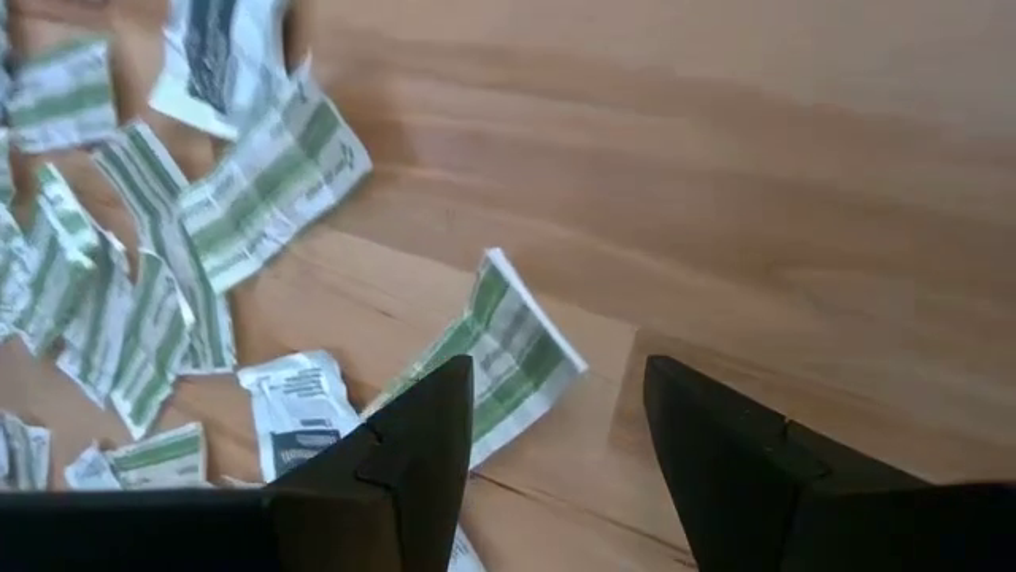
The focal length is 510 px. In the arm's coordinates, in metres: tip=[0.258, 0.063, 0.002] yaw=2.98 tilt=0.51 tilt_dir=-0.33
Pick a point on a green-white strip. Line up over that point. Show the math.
Green-white strip: at (500, 358)
Where the gripper would land: (589, 354)
Offset right in the picture: about -0.023 m
Offset up in the picture: about -0.005 m
Picture right, in the arm's axes = (cos(yaw), sin(yaw)) = (cos(2.98), sin(2.98)) = (-0.987, 0.161)
Picture up, in the arm's axes = (-sin(yaw), cos(yaw)) = (-0.161, -0.987)
Move = offset right * picture right + offset up * picture up = -0.023 * (-0.987, 0.161) + (-0.005) * (-0.161, -0.987) = (0.024, 0.001) m
Goal = tip + move = (0.258, 0.063) + (0.024, 0.001) = (0.282, 0.064) m
Length of the move = sqrt(0.024^2 + 0.001^2) = 0.024 m
Lined up before the move (within 0.02 m)? 0.024 >= 0.02, so no
